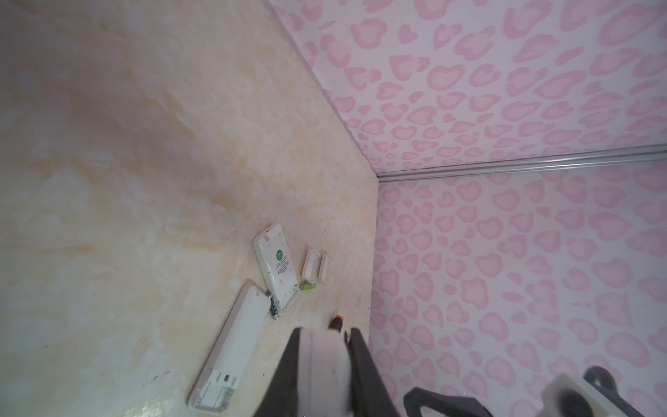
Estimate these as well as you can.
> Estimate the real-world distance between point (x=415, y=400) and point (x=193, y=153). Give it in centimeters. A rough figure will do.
~30 cm
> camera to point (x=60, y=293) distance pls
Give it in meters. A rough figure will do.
The depth is 0.17 m.
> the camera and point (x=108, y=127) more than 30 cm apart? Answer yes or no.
No
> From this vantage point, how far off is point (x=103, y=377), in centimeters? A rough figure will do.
That's 19 cm.
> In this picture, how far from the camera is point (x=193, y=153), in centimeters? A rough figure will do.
Roughly 26 cm.
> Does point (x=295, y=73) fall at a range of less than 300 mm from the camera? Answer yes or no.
No
